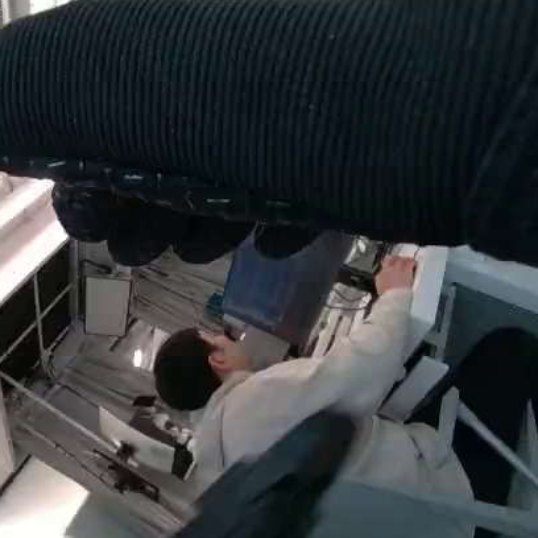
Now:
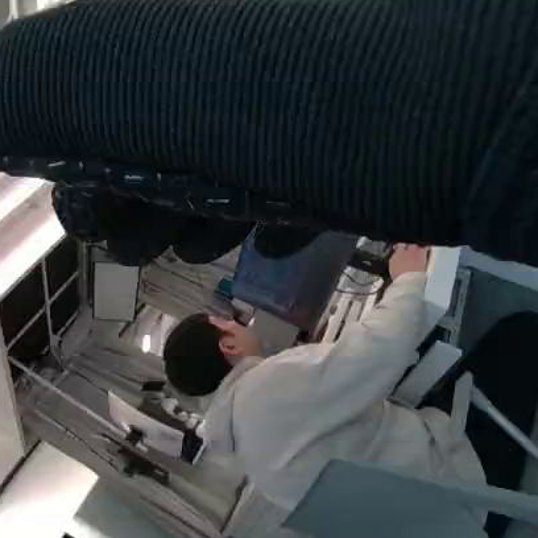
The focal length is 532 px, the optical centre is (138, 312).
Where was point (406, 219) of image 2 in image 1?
on the gripper
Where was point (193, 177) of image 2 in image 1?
on the gripper
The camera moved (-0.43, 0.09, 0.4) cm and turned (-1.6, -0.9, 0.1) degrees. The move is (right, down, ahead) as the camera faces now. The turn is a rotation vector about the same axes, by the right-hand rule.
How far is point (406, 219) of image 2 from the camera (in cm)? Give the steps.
In image 1: it moves with the camera, so can't triangulate
Depth ≈ 6.3 cm
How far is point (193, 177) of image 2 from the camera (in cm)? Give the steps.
In image 1: it moves with the camera, so can't triangulate
Depth ≈ 7.1 cm
